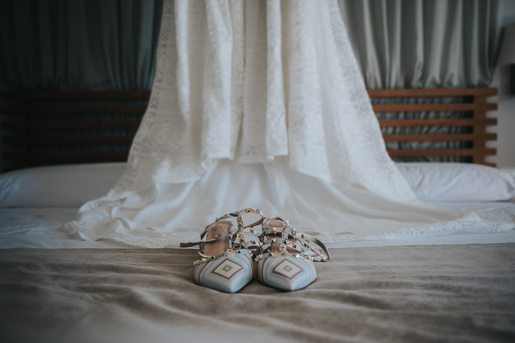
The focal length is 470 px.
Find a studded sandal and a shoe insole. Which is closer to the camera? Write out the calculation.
Studded sandal: at (228, 252), depth ≈ 65.2 cm
Shoe insole: at (221, 242), depth ≈ 73.4 cm
Compare the depths: 65.2 < 73.4
Answer: studded sandal
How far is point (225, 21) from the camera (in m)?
1.05
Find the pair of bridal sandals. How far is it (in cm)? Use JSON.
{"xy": [258, 248], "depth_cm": 71.8}
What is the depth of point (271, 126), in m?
1.02
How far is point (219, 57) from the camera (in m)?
1.03
